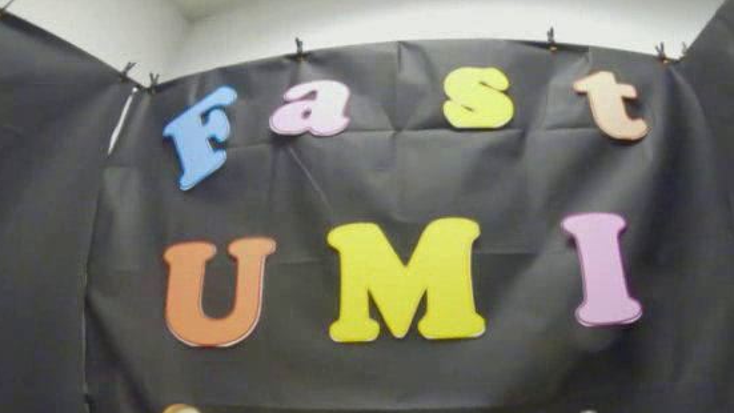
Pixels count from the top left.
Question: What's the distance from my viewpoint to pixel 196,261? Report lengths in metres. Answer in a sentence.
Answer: In camera coordinates, pixel 196,261 has a depth of 1.070 m.

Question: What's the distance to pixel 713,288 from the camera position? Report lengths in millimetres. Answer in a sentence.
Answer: In this image, the depth of pixel 713,288 is roughly 794 mm.

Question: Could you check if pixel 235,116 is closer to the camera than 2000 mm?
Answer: Yes

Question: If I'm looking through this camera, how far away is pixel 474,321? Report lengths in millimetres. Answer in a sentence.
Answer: Relative to the camera, pixel 474,321 sits at a depth of 897 mm.

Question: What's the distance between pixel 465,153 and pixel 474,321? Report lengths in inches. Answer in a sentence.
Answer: In the real scene, pixel 465,153 and pixel 474,321 are separated by 19.6 in, point to point.

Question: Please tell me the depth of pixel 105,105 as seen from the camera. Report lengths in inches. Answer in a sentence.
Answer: Pixel 105,105 lies at roughly 48.9 in from the camera.

